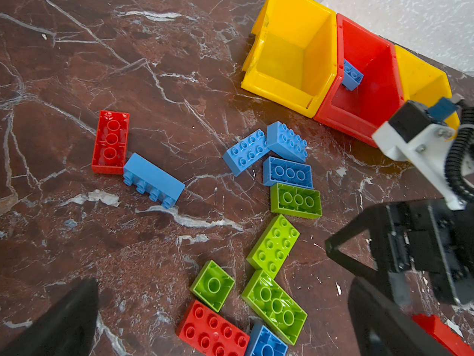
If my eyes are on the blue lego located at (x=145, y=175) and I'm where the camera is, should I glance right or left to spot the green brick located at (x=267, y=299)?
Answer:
right
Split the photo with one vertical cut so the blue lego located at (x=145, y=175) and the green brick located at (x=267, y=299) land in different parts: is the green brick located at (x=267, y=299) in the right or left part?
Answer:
right
